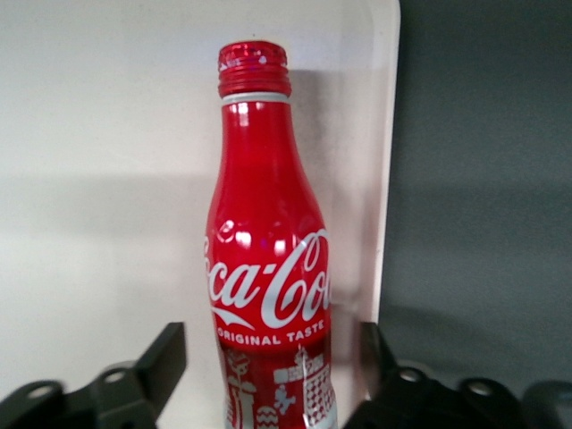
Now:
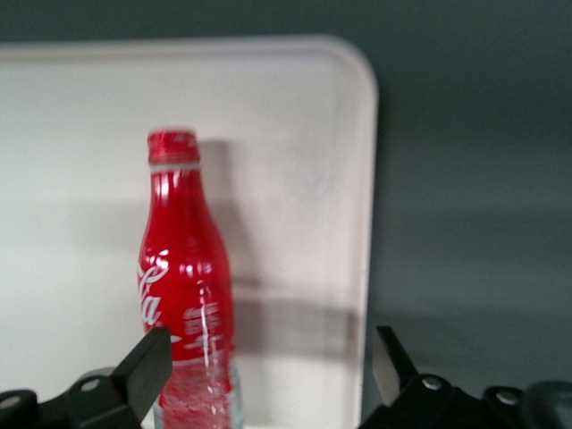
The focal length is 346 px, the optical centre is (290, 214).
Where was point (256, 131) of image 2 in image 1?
hidden
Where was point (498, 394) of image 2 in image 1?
on the gripper
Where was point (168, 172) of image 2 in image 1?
moved
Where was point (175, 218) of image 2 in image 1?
moved
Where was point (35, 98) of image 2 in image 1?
out of view
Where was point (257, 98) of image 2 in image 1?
[245, 17]
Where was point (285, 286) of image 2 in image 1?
hidden
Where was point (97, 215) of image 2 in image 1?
[41, 178]
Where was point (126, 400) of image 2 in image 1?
on the gripper
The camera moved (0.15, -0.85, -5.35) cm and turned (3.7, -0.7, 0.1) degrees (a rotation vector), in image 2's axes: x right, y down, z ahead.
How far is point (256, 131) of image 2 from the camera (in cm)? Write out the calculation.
Match in image 1: hidden, so can't triangulate
Estimated depth ≈ 22.8 cm
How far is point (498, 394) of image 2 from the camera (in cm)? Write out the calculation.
Match in image 1: it moves with the camera, so can't triangulate
Estimated depth ≈ 9.0 cm
